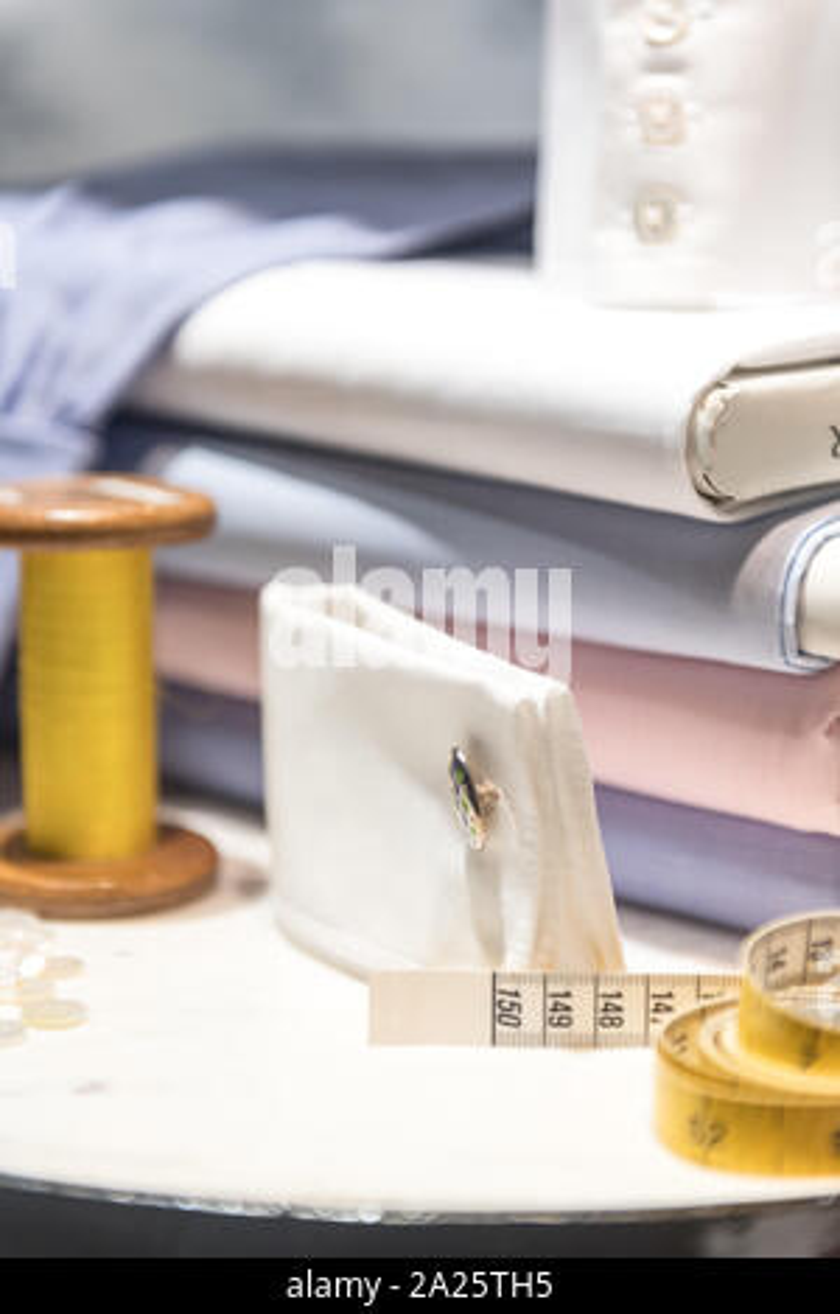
Input: Please work out how wide the yellow thread at x=88, y=704 is. (Unit: centimetres)
Output: 2.9 centimeters.
Input: Sanity check: how long is the yellow thread at x=88, y=704 really? (Unit: centimetres)
Output: 6.8 centimeters.
Input: How far does the camera sit from the yellow thread at x=88, y=704? (Unit: centimetres)
Output: 73.9 centimeters.
